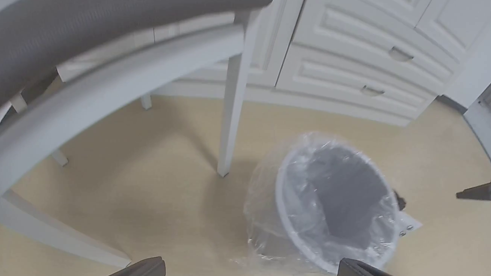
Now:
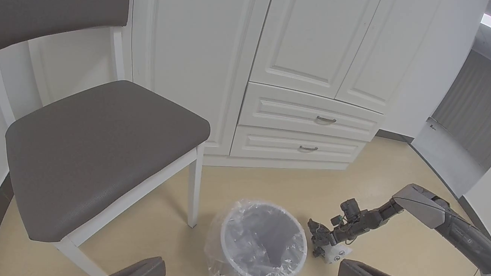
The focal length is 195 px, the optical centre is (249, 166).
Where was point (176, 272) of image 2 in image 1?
[198, 235]
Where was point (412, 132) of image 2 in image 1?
[466, 102]
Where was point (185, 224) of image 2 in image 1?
[213, 171]
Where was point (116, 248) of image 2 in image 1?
[120, 199]
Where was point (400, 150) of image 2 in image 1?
[453, 119]
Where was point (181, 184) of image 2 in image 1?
[212, 120]
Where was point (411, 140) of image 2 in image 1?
[464, 111]
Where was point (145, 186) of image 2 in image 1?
[135, 72]
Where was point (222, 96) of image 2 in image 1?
out of view
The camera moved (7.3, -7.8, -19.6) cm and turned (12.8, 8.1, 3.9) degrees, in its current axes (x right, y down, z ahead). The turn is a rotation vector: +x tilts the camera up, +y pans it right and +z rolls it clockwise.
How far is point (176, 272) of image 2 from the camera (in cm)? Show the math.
Same point in image 1: (198, 235)
Lens distortion: too large to triangulate
Estimated depth ≈ 56.1 cm
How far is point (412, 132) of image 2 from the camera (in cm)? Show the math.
Same point in image 1: (466, 102)
Lens distortion: too large to triangulate
Estimated depth ≈ 198.0 cm
